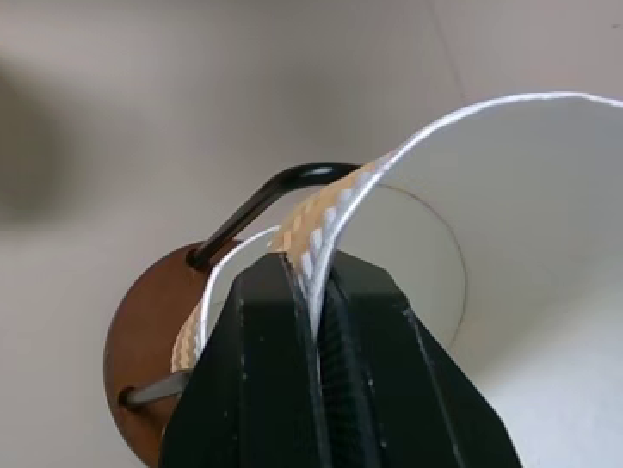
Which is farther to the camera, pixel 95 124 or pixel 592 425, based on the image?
pixel 95 124

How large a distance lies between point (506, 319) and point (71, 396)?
0.187m

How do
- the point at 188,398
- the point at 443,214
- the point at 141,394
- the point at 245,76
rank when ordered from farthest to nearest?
the point at 245,76
the point at 141,394
the point at 443,214
the point at 188,398

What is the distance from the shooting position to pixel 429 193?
0.139 m

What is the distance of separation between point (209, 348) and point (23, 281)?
0.224 metres

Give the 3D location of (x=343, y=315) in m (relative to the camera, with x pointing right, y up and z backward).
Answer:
(0.003, -0.009, -0.077)

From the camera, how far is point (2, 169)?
0.914ft

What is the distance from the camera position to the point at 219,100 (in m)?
0.329

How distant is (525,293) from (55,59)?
0.794ft

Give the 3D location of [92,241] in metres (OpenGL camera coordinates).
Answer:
(-0.095, -0.004, -0.286)

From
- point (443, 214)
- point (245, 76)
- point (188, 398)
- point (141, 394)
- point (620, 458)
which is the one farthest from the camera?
point (245, 76)

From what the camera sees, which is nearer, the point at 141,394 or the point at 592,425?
the point at 592,425

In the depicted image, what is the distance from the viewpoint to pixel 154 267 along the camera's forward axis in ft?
0.943

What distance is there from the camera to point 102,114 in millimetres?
303

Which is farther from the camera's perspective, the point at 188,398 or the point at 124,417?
the point at 124,417

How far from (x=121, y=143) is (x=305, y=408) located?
0.852 ft

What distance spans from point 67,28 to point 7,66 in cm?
3.5

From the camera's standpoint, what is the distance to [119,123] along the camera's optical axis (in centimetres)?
30.5

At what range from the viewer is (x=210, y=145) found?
0.321 m

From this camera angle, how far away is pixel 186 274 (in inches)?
11.51

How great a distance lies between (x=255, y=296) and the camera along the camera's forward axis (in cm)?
7.7

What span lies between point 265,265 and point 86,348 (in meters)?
0.213

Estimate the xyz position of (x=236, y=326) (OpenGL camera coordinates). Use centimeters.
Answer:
(-0.8, -1.0, -7.4)
